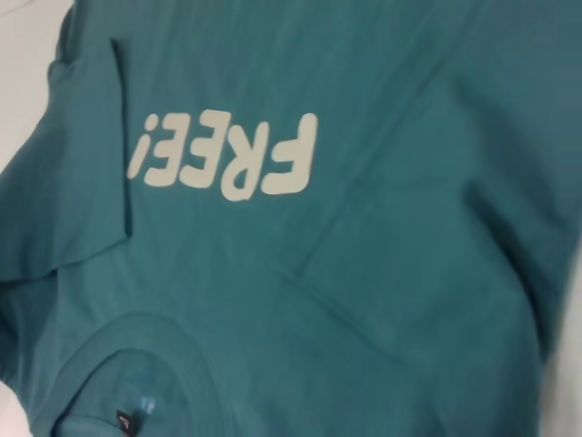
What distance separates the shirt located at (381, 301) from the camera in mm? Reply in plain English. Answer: Roughly 258 mm from the viewpoint.
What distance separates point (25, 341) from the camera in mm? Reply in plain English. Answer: Roughly 445 mm from the viewpoint.
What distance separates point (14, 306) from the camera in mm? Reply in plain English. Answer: Roughly 463 mm from the viewpoint.
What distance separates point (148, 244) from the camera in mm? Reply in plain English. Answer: Roughly 383 mm from the viewpoint.
